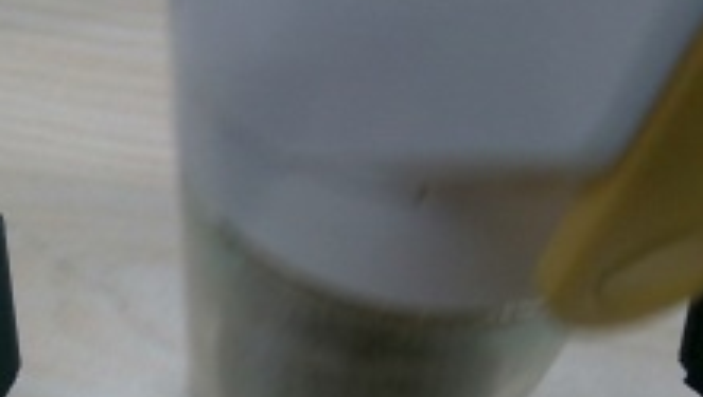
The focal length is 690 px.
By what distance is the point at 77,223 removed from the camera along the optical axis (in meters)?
0.143

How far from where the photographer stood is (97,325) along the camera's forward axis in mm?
127

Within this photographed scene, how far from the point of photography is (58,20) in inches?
7.70

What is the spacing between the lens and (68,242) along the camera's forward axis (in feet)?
0.456

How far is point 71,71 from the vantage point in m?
0.179

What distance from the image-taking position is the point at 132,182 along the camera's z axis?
6.04 inches

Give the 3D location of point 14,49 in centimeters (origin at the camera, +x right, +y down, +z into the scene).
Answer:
(-9.4, -4.2, 18.3)

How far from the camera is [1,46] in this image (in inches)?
7.19

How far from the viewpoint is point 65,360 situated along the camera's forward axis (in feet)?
0.397

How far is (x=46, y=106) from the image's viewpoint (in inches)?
6.60
